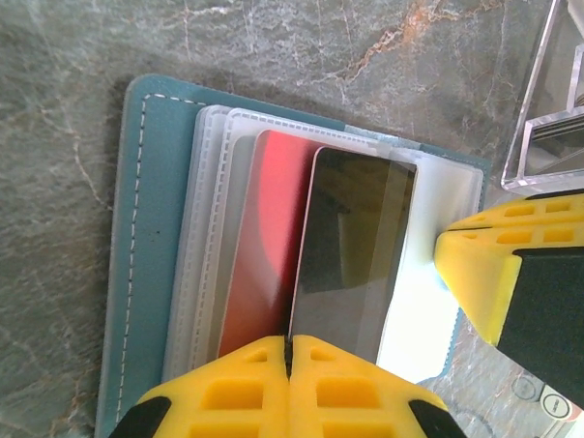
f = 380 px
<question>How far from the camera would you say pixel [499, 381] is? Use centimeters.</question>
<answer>28.1</answer>
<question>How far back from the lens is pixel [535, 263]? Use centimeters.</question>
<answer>11.2</answer>
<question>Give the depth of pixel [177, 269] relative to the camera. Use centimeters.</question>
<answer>8.3</answer>
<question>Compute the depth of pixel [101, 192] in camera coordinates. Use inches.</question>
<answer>2.9</answer>
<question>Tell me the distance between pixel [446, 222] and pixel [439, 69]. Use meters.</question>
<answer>0.059</answer>
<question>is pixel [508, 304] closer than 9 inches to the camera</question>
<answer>yes</answer>
